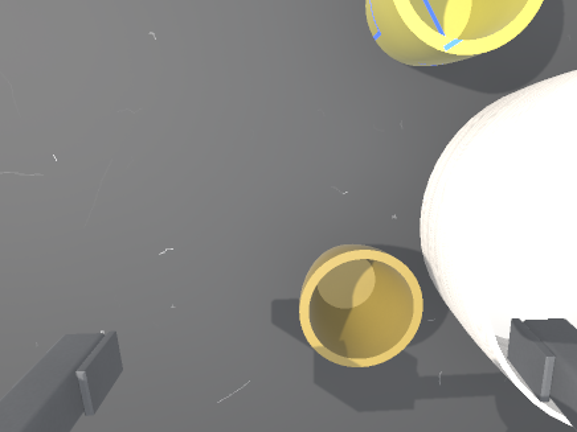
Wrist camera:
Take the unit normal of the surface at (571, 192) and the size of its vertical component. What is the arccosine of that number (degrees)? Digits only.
0

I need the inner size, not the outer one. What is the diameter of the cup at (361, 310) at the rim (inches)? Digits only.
1.6

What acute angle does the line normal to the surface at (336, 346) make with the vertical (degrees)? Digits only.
83

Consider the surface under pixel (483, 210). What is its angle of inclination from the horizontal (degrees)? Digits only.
90

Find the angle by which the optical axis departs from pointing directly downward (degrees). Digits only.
10

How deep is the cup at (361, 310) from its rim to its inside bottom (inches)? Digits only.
1.5

